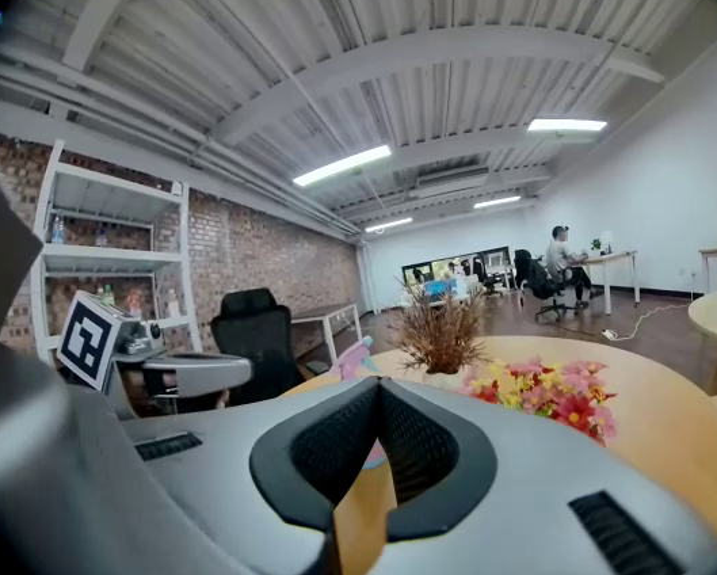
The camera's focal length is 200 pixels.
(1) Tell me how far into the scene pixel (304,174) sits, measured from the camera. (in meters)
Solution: The distance between the lens and pixel (304,174) is 2.42 m.
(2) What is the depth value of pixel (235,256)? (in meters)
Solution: Along the camera's viewing axis, pixel (235,256) is 2.89 m out.
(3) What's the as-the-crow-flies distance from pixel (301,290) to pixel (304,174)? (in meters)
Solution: The real-world distance between pixel (301,290) and pixel (304,174) is approximately 2.29 m.
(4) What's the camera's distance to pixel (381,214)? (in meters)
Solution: Pixel (381,214) appears at a camera distance of 5.14 m.
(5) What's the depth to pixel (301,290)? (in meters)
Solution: The estimated depth of pixel (301,290) from the camera is 4.07 m.
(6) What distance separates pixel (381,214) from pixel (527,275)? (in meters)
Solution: Measured point to point, pixel (381,214) and pixel (527,275) are 3.80 m apart.
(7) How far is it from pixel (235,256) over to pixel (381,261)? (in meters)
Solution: The real-world distance between pixel (235,256) and pixel (381,261) is approximately 3.80 m.
